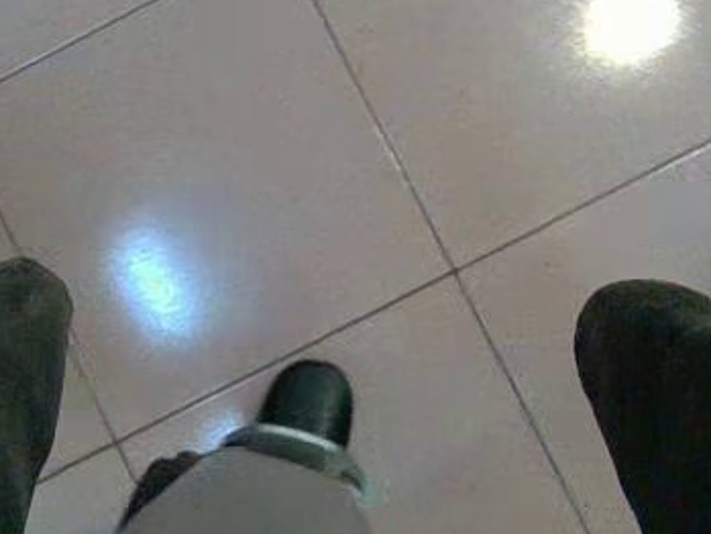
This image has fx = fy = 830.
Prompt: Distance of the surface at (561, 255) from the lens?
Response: 0.634 m, roughly.

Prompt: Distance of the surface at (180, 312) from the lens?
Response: 0.626 m, roughly.

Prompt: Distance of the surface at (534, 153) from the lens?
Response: 0.629 m, roughly.

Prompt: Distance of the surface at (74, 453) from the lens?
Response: 0.620 m, roughly.

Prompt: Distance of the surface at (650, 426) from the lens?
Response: 0.089 m, roughly.

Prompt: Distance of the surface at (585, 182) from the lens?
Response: 0.630 m, roughly.

